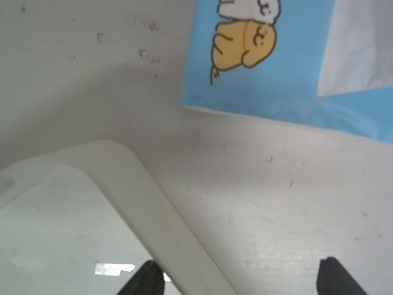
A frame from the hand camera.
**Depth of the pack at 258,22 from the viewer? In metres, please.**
0.078

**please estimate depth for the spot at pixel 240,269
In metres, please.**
0.159

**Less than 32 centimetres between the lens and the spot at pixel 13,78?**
yep

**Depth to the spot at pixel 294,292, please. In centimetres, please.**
16.2

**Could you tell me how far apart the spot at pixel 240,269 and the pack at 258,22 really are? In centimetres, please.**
13.6

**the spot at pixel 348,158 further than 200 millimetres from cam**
nope

